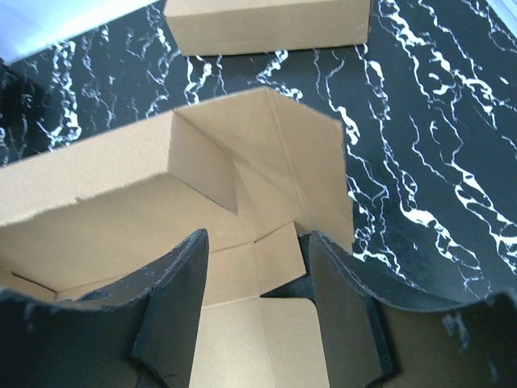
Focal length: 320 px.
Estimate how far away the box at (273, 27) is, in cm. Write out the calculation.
Actual size ≈ 25.5 cm
Endpoints: (170, 27), (367, 27)
Apparent size = 367 − 170 = 197 px
Distance from the camera = focal length × actual size ÷ apparent size = 320 × 25.5 ÷ 197 = 41.4 cm
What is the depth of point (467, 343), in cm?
4.1
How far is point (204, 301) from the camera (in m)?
0.33
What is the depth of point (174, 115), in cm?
19.7
